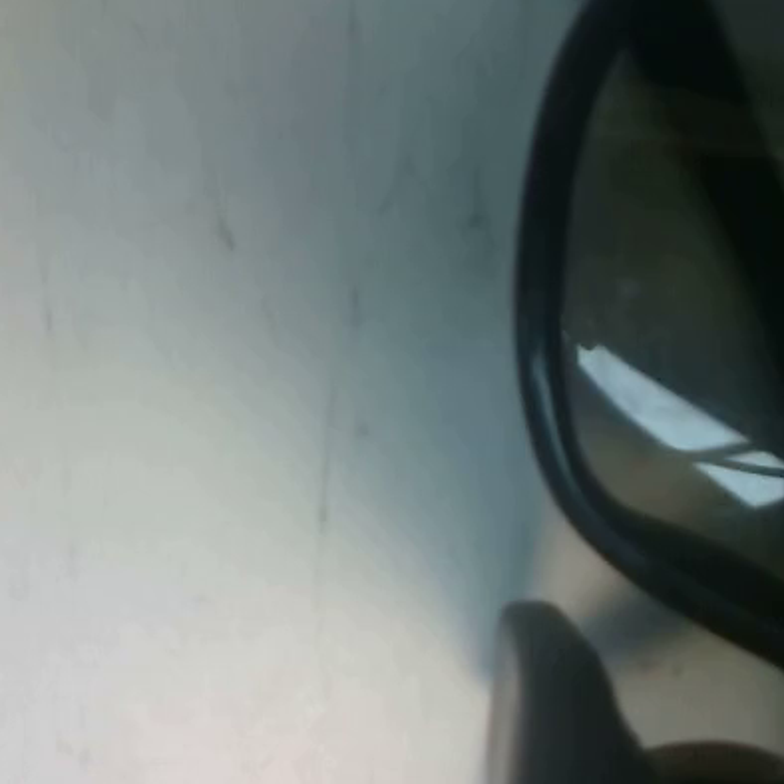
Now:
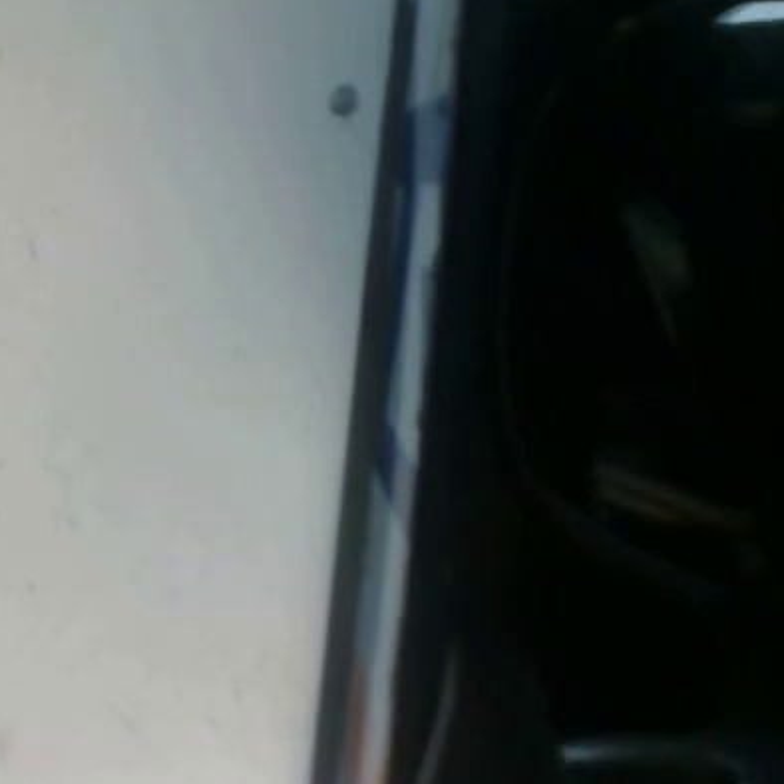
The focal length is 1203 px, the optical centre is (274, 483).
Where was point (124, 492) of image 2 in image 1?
out of view
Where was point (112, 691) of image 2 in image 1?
out of view
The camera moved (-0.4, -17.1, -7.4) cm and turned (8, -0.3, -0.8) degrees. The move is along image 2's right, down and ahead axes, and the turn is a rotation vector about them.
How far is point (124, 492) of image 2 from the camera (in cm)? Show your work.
Match in image 1: out of view, so can't triangulate
Depth by eye: about 14.2 cm
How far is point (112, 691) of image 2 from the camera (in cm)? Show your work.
Match in image 1: out of view, so can't triangulate
Depth by eye: about 14.9 cm
